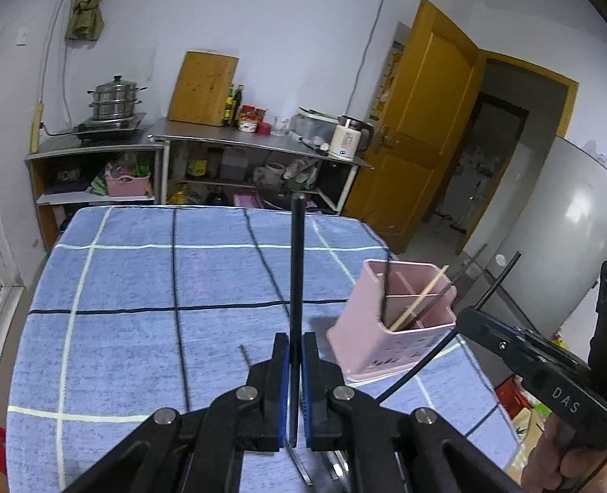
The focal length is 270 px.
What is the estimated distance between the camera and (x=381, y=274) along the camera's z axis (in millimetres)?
349

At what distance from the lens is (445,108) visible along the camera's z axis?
1505 millimetres

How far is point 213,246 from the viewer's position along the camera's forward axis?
1.583 feet

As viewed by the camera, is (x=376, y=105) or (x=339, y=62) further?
(x=376, y=105)

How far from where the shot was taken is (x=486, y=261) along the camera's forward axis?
2554 mm

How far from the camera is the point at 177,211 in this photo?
0.54m

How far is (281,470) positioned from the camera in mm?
206

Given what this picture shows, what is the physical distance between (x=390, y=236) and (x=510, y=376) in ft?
4.67

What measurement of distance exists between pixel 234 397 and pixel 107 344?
0.30 m

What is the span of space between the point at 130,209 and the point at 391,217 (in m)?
1.80

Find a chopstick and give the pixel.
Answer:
[295, 273]

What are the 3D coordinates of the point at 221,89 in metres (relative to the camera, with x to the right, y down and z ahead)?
(-0.445, -0.899, 1.272)

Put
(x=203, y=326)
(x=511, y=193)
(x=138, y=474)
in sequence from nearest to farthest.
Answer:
(x=138, y=474)
(x=203, y=326)
(x=511, y=193)

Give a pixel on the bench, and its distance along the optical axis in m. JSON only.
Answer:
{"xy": [124, 312], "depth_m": 0.300}

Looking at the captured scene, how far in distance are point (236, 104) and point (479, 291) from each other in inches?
64.71

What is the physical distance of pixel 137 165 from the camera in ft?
3.36

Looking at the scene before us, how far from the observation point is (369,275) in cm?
31.2

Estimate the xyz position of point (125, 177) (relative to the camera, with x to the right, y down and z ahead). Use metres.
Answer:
(-0.798, -0.336, 0.989)

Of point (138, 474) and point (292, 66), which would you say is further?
point (292, 66)
